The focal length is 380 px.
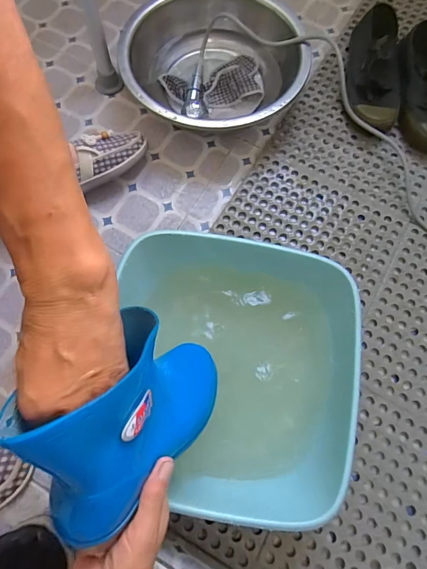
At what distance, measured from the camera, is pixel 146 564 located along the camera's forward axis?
0.32 metres

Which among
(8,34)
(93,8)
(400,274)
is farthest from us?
(93,8)

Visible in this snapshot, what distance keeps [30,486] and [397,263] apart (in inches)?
23.78

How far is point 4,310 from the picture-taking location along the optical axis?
2.005 ft

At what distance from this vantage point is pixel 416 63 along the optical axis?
71.0 cm

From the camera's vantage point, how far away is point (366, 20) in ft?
2.34

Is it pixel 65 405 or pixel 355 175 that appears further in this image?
pixel 355 175

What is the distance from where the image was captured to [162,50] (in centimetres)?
73.5

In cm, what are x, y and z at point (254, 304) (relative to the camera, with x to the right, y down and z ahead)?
(6.0, 2.8, 55.2)

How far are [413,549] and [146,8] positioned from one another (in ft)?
3.09

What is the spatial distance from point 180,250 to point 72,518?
1.046 feet

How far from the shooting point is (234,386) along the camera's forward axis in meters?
0.53

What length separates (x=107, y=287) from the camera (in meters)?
0.27

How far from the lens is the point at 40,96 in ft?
0.76

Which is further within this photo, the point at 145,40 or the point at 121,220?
the point at 145,40

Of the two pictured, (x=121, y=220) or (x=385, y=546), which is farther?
(x=121, y=220)

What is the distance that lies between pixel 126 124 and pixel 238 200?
267mm

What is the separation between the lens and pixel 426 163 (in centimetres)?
69.5

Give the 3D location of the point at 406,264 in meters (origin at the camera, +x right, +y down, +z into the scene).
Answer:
(0.321, -0.035, 0.632)

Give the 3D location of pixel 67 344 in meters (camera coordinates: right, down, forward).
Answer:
(-0.097, 0.040, 0.257)

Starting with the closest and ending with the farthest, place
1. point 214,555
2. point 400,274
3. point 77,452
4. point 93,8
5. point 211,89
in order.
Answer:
point 77,452 < point 214,555 < point 400,274 < point 211,89 < point 93,8

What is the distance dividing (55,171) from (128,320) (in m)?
0.16

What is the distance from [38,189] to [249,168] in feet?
1.66
